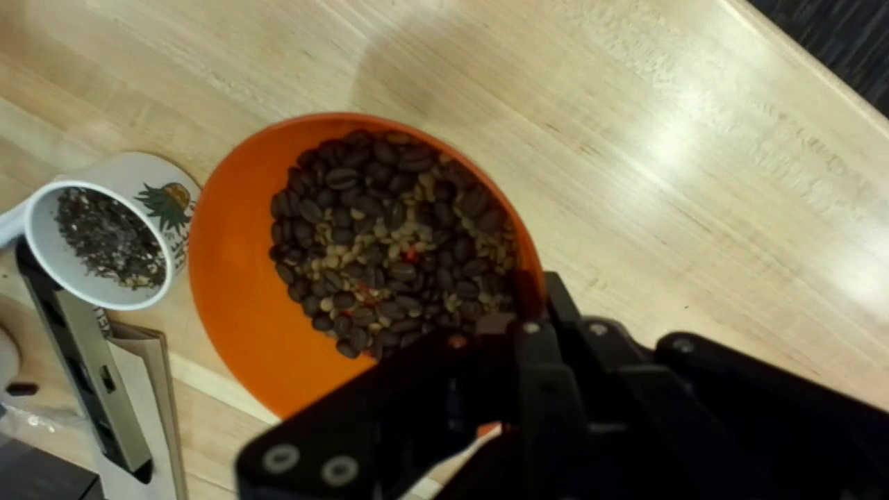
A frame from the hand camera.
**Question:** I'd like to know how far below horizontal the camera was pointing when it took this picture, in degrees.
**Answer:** 60 degrees.

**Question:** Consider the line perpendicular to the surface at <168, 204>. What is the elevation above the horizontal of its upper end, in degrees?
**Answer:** 4 degrees.

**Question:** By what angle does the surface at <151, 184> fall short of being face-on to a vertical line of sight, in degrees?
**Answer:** 86 degrees.

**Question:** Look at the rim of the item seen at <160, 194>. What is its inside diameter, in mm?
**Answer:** 72 mm.

